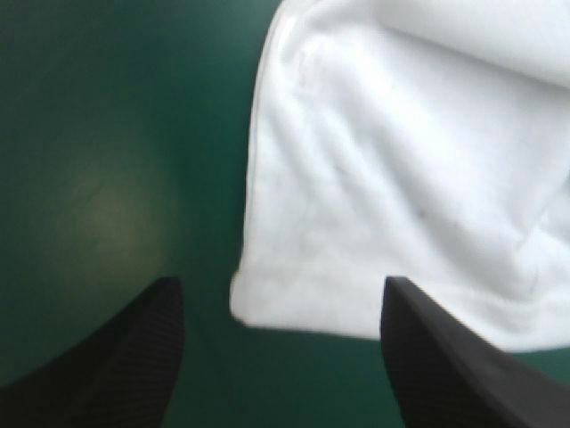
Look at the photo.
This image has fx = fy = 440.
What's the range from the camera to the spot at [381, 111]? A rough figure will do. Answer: 15 cm.
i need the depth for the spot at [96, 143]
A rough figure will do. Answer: 16 cm.
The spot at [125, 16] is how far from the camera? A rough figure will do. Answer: 15 cm.
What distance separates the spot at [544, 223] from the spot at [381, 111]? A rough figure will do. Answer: 7 cm.
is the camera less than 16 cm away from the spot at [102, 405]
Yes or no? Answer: Yes.
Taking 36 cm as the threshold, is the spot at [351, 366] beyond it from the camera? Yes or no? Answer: No.
